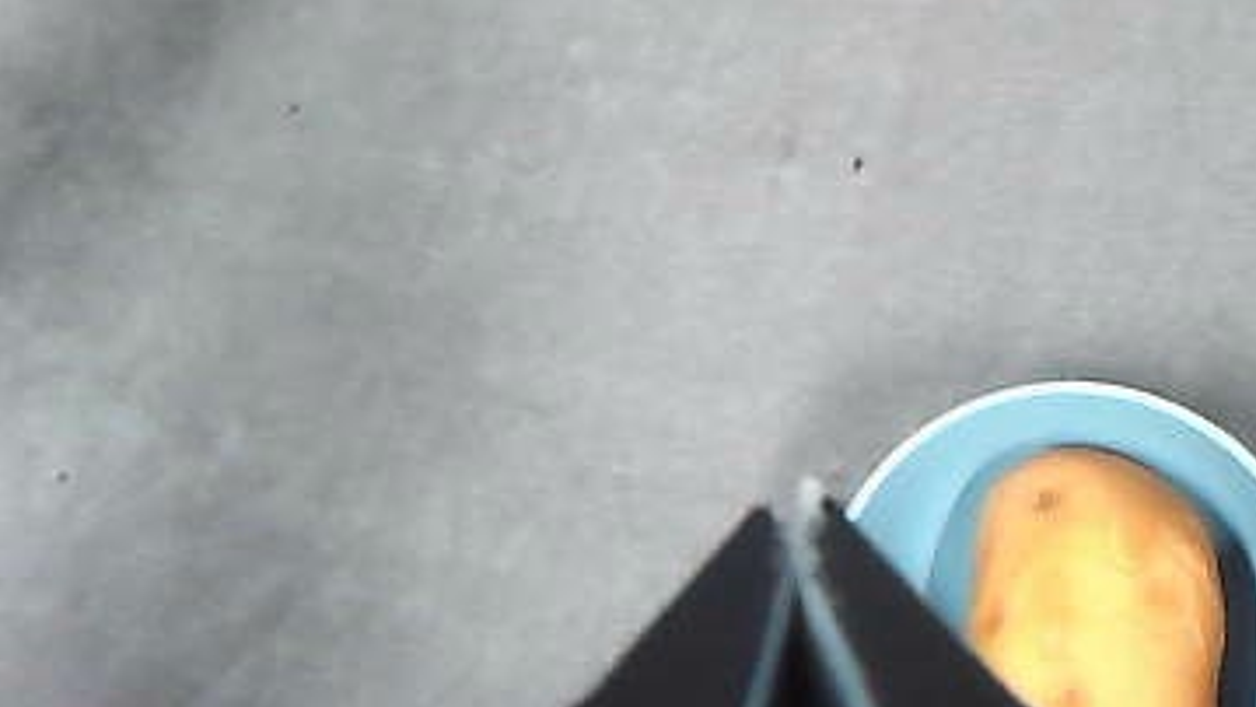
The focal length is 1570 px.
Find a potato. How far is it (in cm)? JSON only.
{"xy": [1096, 610], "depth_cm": 36.4}
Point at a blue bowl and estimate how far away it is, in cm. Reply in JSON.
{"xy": [914, 505], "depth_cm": 41.4}
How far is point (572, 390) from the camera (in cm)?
49.4
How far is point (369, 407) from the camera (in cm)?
51.1
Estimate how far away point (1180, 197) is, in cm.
46.3
